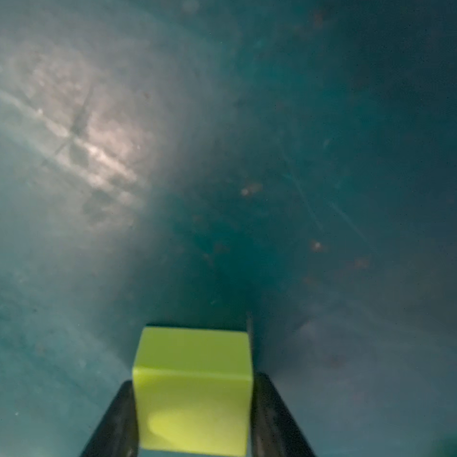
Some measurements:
> Looking at the picture, what's the actual width of the cube seen at (191, 367)? Use inches.
1.2 in
